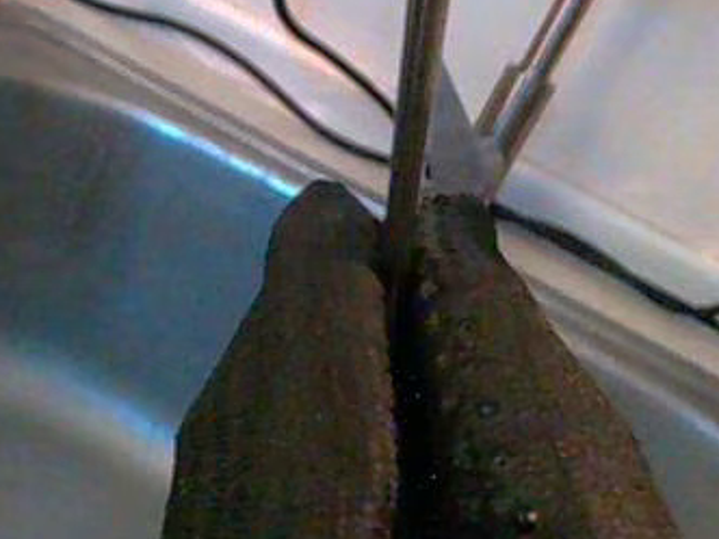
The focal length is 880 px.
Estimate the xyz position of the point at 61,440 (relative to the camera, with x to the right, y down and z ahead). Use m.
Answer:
(-0.149, 0.085, 0.437)

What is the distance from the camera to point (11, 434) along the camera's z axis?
0.426 meters

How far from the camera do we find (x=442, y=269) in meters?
0.080

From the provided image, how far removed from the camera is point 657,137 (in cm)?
45.8

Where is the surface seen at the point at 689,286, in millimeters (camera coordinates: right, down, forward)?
(175, 8, 472)

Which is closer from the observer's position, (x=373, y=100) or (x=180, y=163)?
(x=180, y=163)

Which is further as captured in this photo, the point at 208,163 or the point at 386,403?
the point at 208,163

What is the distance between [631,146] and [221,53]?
0.229m

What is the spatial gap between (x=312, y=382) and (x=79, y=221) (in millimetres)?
374

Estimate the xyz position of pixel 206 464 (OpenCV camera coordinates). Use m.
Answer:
(-0.011, 0.014, 0.063)

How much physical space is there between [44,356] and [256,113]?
16.5 centimetres

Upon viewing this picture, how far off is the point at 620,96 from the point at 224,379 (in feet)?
1.393

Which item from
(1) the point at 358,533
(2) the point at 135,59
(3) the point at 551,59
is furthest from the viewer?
(2) the point at 135,59

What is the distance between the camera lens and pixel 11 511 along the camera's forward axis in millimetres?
399

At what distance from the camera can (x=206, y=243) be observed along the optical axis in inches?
16.42

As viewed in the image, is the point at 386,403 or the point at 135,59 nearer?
the point at 386,403

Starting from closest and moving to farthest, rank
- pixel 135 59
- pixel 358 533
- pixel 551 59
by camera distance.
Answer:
pixel 358 533, pixel 551 59, pixel 135 59

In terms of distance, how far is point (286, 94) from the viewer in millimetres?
468

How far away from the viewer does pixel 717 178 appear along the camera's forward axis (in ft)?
1.507

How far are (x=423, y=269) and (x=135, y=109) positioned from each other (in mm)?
348

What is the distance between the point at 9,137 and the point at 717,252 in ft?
1.205

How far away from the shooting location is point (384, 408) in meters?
0.065

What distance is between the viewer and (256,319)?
0.073 m
